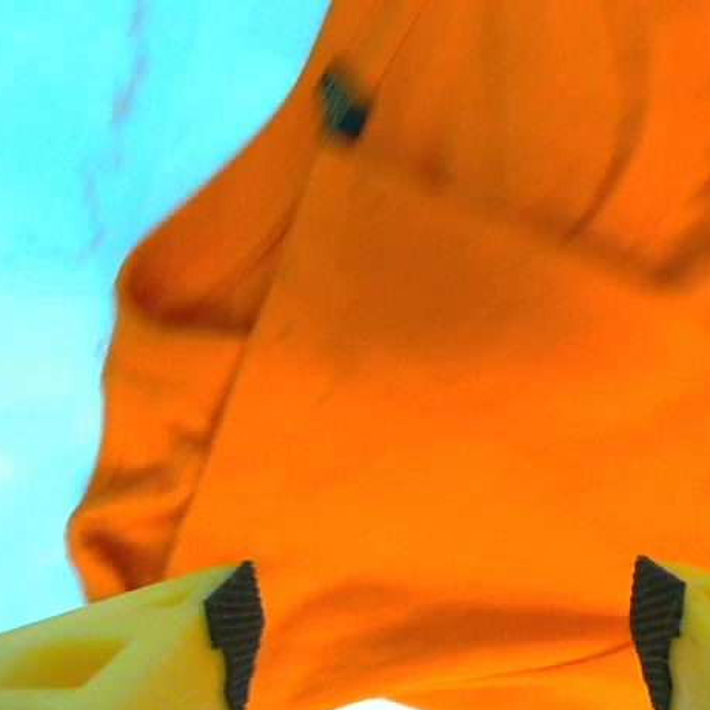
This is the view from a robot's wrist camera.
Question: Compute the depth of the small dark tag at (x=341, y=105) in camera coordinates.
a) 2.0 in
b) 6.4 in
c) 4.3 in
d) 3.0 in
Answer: b

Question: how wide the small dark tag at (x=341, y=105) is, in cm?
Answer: 1.2 cm.

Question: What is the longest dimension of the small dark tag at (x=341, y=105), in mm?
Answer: 20 mm.

